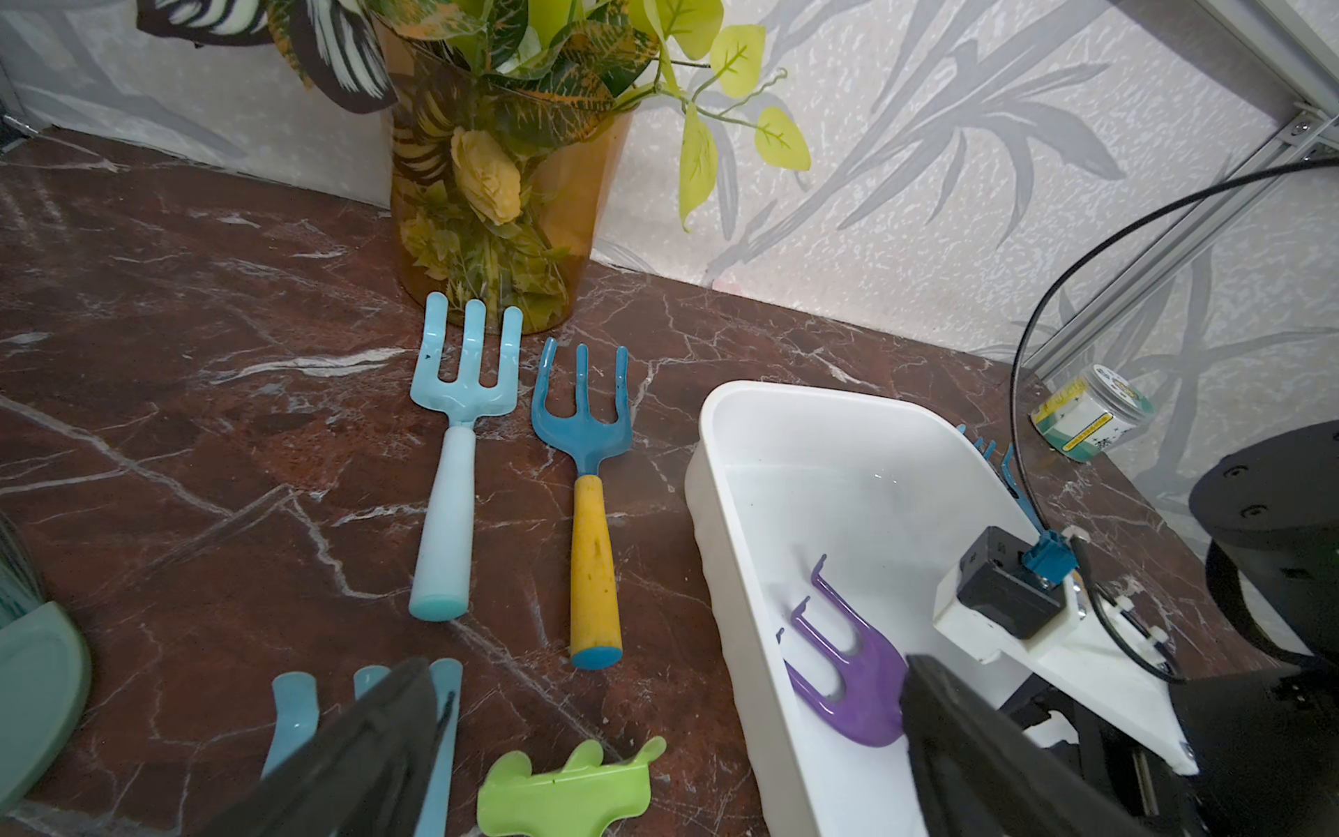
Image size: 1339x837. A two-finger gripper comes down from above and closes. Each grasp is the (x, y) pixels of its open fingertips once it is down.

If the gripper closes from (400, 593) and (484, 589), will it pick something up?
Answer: No

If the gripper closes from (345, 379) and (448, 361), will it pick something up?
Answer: No

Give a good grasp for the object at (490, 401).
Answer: [[425, 442], [492, 447]]

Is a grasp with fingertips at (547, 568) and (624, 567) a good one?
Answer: Yes

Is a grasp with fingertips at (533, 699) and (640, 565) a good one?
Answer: No

